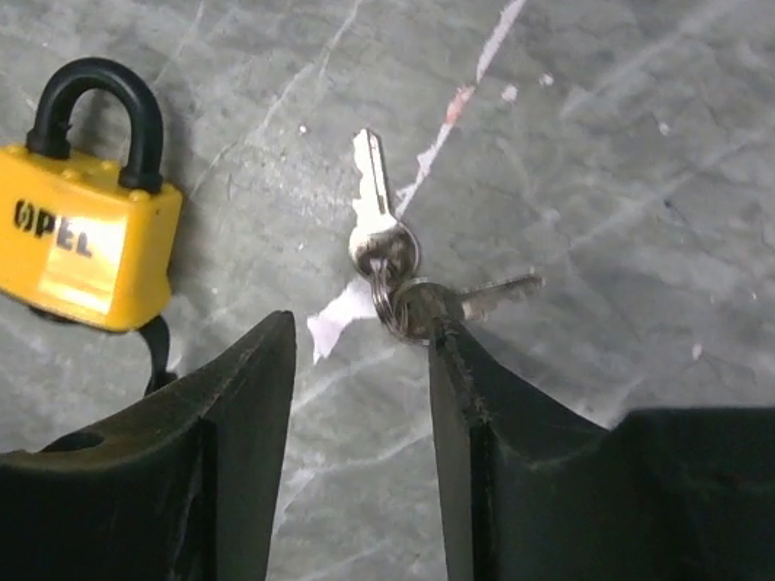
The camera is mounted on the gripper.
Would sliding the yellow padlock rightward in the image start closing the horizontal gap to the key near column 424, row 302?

yes

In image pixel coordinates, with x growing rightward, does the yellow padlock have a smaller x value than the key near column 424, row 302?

yes

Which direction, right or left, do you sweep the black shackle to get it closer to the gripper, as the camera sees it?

right

